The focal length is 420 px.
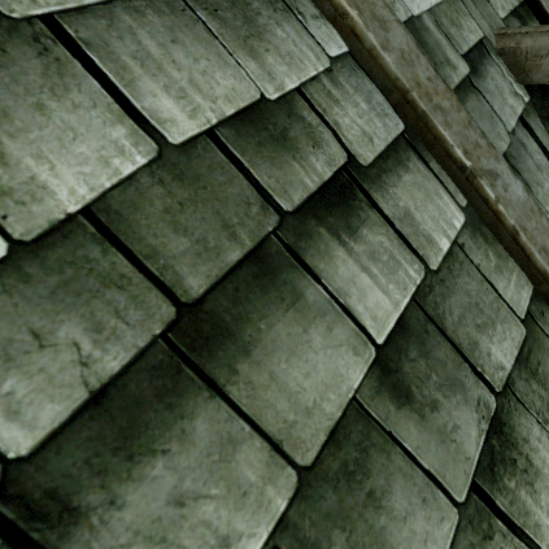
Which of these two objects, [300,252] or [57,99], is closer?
[57,99]

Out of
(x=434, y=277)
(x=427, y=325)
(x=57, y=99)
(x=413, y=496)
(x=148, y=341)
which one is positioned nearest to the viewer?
(x=148, y=341)

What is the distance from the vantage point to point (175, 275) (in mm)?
1644

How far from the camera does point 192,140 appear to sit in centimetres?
193

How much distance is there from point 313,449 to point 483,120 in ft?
10.5

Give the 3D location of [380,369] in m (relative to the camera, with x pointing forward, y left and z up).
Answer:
(2.00, -0.53, -0.47)

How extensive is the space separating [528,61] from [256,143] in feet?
11.8

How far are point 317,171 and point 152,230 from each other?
99 cm

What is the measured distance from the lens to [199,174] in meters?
1.88

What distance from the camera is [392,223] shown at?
7.93 feet

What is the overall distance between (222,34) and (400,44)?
1.38 m

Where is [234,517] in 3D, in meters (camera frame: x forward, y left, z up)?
(1.43, 0.14, -0.85)

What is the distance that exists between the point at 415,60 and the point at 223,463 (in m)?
2.91

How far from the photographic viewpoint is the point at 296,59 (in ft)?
8.15

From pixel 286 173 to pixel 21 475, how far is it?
1.62 metres

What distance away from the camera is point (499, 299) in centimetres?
271

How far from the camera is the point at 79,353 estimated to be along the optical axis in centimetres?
140

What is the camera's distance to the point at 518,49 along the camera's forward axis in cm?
405

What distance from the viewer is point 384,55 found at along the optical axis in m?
2.77

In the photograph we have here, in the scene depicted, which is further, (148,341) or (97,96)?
(97,96)

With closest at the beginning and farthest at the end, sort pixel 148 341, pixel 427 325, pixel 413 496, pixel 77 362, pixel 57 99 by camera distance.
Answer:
1. pixel 77 362
2. pixel 148 341
3. pixel 57 99
4. pixel 413 496
5. pixel 427 325

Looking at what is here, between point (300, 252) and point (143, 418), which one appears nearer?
point (143, 418)

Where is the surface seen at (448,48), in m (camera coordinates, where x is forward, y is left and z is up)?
(3.61, -1.53, 1.96)
